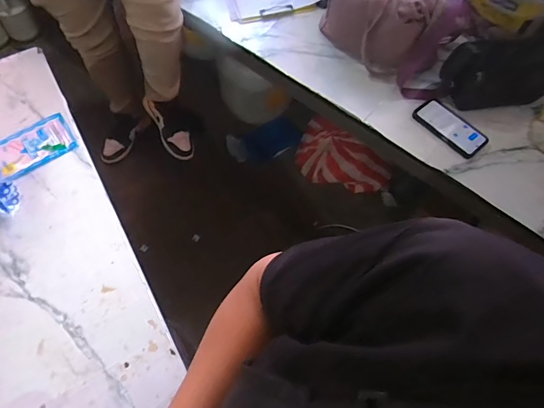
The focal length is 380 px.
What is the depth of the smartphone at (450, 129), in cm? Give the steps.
Edge pixels: (420, 105), (479, 150)
True span parallel to the image plane ≈ 17.2 cm
Span in pixels = √((479 - 420)² + (150 - 105)²) = 74 px
Distance = focal length × true span / span in pixels = 380 × 17.2 / 74 = 88.3 cm
